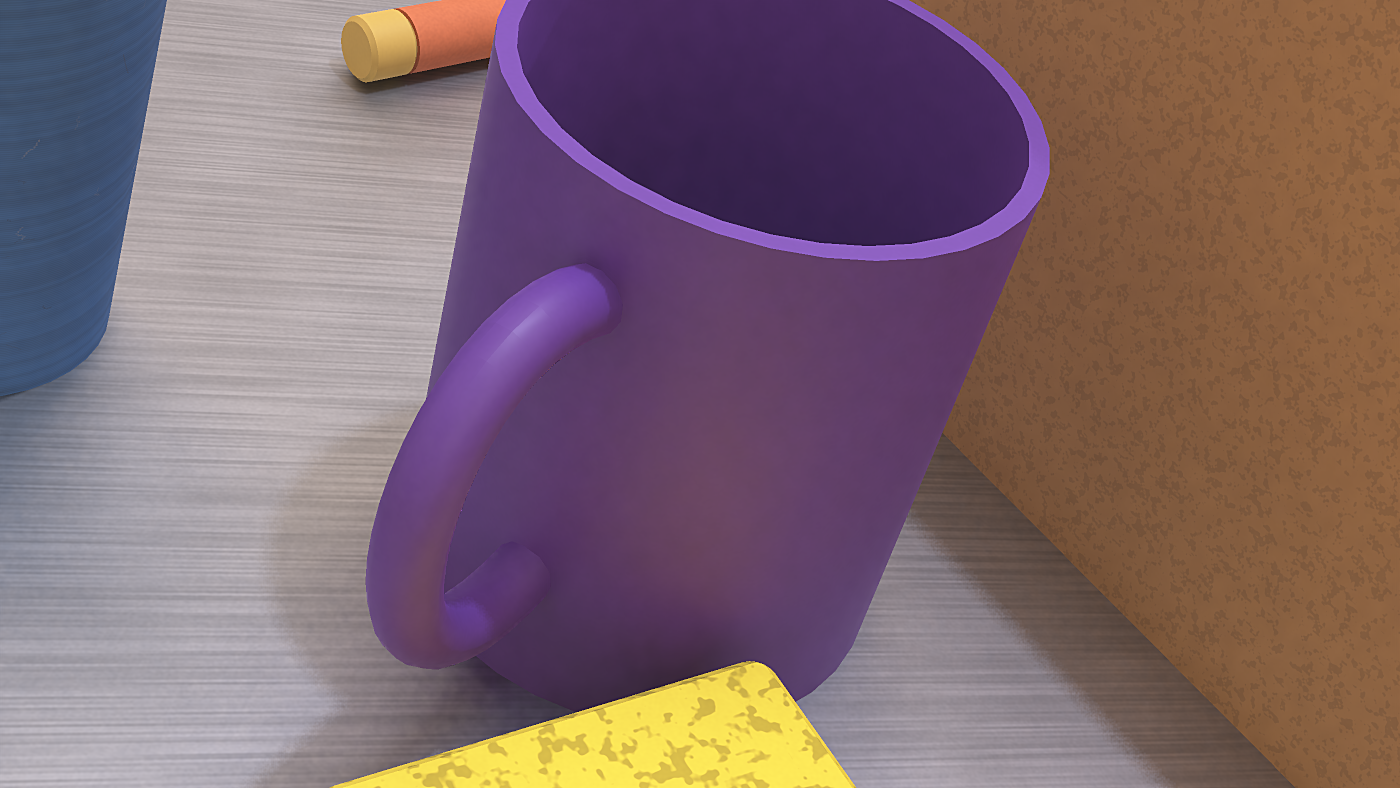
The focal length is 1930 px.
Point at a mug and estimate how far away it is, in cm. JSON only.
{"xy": [697, 337], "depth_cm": 24.7}
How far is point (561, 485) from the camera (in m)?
0.270
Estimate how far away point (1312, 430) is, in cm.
29.9
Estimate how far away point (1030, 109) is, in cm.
27.9
